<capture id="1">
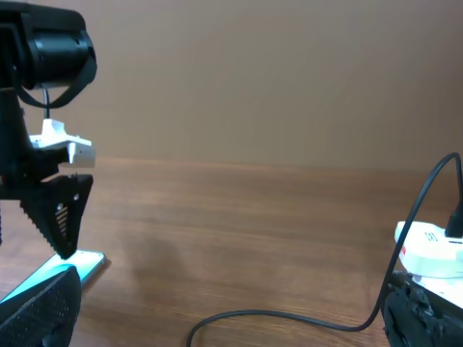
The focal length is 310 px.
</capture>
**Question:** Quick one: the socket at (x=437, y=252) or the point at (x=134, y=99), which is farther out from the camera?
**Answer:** point at (x=134, y=99)

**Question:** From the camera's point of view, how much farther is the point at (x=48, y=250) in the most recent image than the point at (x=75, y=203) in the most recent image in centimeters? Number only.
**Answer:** 12.7

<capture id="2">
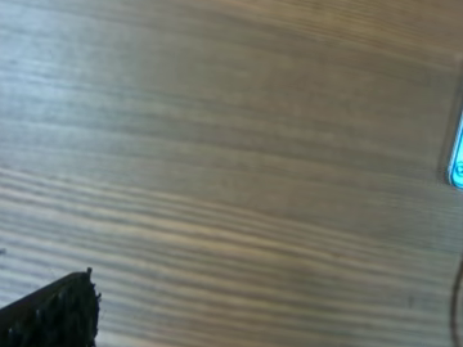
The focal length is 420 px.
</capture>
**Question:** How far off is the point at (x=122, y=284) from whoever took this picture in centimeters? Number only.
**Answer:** 27.4

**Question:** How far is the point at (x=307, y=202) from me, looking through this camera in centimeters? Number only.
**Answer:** 27.3

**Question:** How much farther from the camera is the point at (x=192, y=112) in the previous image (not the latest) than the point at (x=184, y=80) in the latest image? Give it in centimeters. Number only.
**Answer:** 36.4

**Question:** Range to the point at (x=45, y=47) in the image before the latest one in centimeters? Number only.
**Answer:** 26.5

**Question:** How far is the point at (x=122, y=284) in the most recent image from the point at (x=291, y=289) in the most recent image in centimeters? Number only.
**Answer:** 10.6

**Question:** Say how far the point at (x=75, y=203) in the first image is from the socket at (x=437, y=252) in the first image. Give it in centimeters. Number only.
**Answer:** 35.4

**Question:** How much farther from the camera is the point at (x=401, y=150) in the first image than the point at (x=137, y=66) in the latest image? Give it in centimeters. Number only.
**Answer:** 32.0

